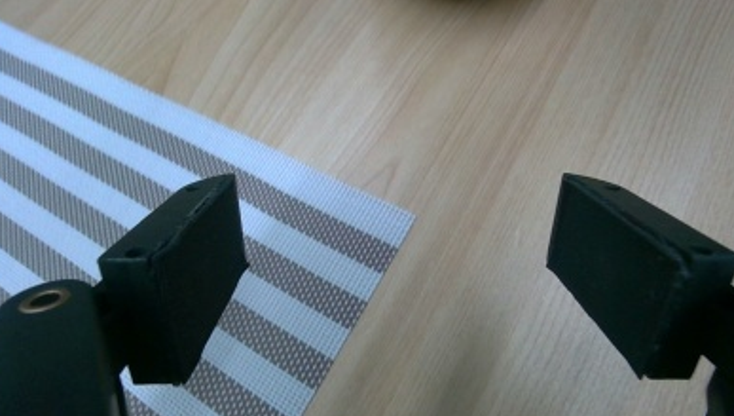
- Give the pixel coordinates of the placemat. If it isn't there, say "none".
- (114, 156)
- Give me the depth of the surface at (480, 4).
- 19.8 centimetres
- Estimate the camera's range to the surface at (268, 94).
- 19.4 centimetres
